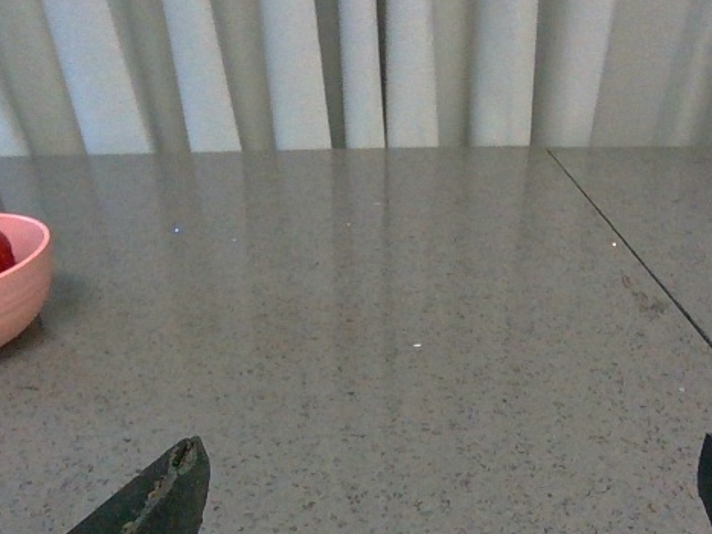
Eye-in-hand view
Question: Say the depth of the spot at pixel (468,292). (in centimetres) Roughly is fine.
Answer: 41

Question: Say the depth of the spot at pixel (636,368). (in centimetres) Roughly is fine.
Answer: 33

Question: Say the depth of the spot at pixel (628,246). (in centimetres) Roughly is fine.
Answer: 47

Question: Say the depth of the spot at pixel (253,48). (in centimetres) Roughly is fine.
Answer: 71

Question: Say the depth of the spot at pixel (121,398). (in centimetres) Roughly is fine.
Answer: 32

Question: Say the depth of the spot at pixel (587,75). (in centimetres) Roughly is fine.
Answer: 70

